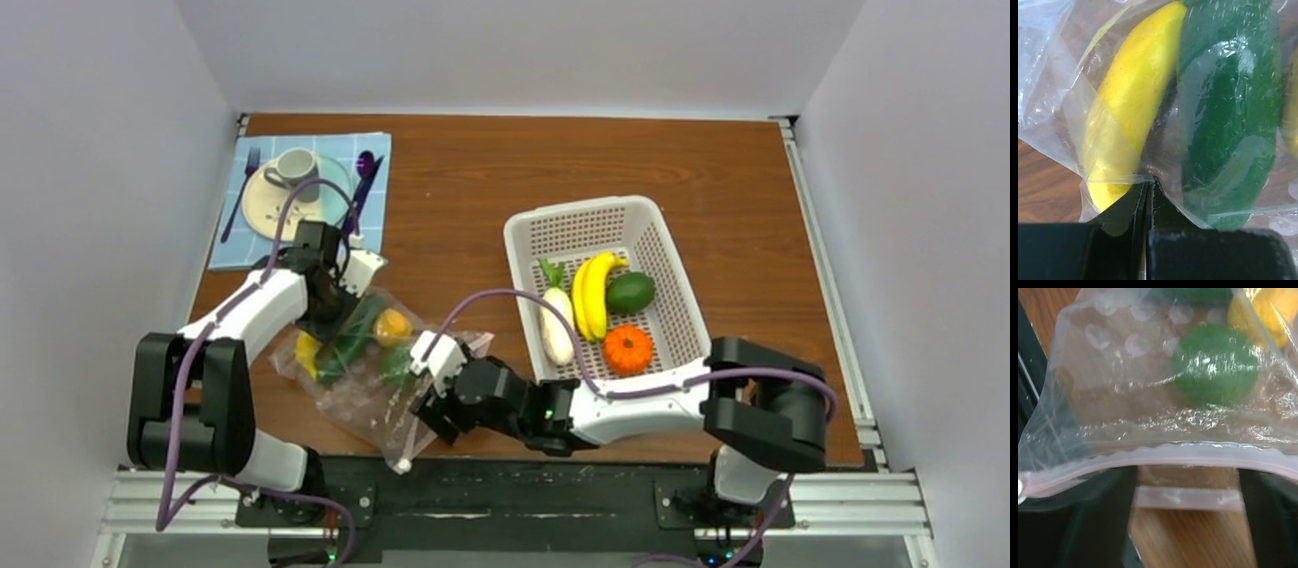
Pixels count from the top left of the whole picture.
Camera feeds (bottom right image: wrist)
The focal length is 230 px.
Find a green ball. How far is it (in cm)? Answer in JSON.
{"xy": [1214, 364], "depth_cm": 17.5}
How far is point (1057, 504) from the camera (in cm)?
7.0
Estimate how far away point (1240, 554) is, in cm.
19.8
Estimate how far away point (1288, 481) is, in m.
0.097
